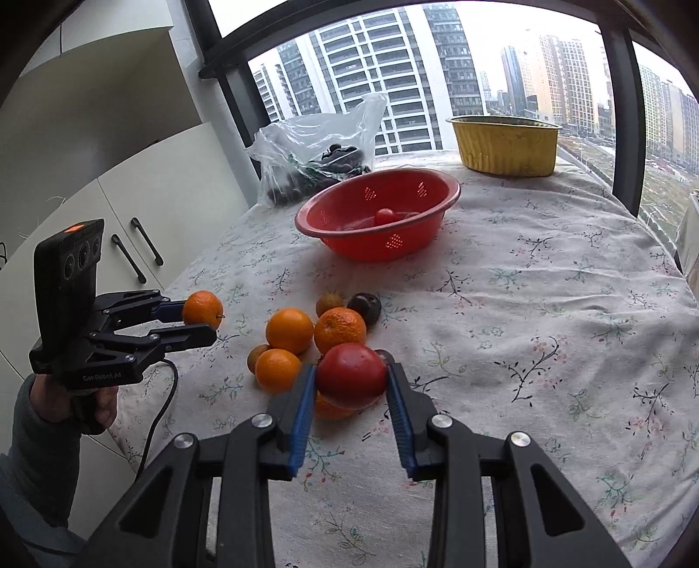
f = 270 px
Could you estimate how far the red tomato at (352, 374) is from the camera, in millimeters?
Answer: Roughly 109 mm.
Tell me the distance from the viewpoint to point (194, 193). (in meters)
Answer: Depth: 0.569 m.
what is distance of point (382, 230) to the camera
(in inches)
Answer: Approximately 8.8 in.
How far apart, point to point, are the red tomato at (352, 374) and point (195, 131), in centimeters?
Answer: About 77.9 cm, straight-line.
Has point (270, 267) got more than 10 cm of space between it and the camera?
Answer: Yes.
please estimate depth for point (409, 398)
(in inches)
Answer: Depth: 3.6 in.
